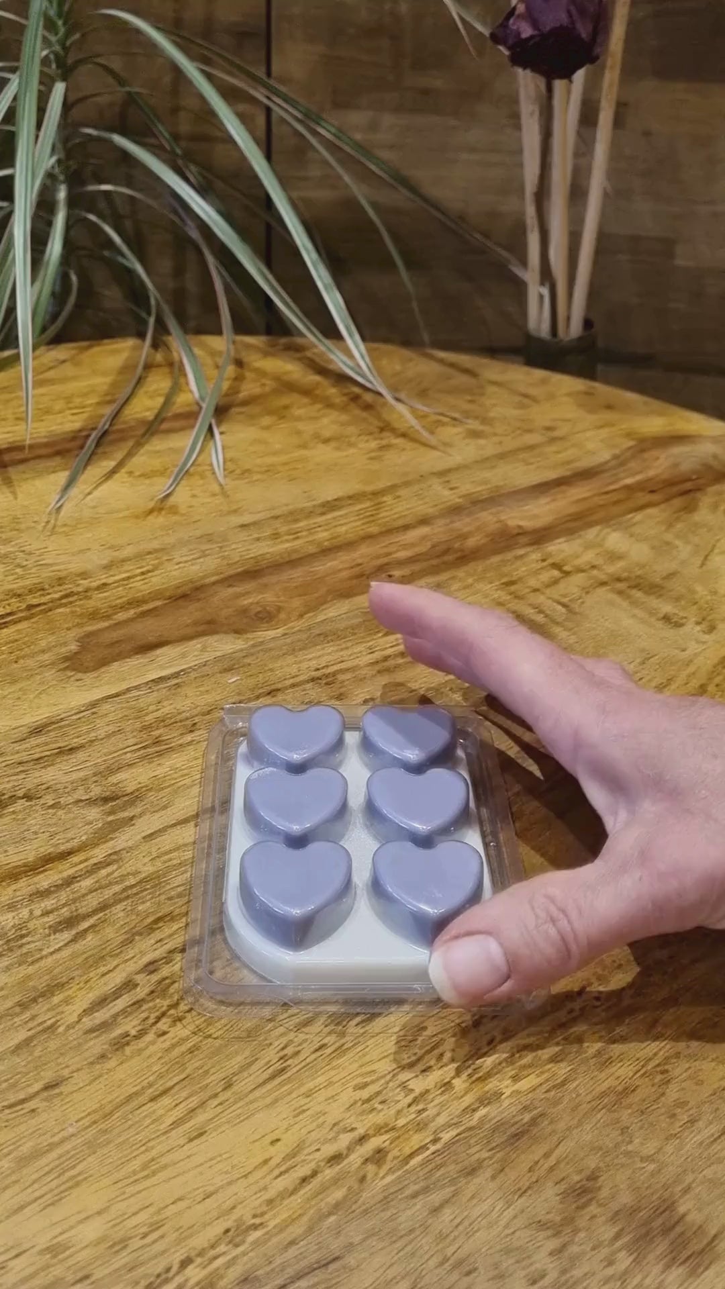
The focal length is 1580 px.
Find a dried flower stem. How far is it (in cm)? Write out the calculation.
Position in the image: (532, 193)
Edges: (527, 72), (534, 333)
Span in pixels = √((534 - 527)² + (333 - 72)²) = 261 px
Real span ≈ 12.1 cm
Distance = focal length · real span / span in pixels = 1580 · 12.1 / 261 = 73.2 cm
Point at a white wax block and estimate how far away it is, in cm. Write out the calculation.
Position in the image: (362, 923)
Edges: (331, 987), (347, 730)
Span in pixels = √((347 - 331)² + (987 - 730)²) = 257 px
Real span ≈ 6.5 cm
Distance = focal length · real span / span in pixels = 1580 · 6.5 / 257 = 40.0 cm
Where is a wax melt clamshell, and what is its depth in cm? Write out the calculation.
Position in the image: (340, 854)
Edges: (184, 990), (484, 722)
Span in pixels = √((484 - 184)² + (990 - 722)²) = 402 px
Real span ≈ 10.7 cm
Distance = focal length · real span / span in pixels = 1580 · 10.7 / 402 = 42.1 cm
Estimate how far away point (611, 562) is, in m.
0.57
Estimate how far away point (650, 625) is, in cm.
53.0
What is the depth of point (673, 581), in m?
0.56
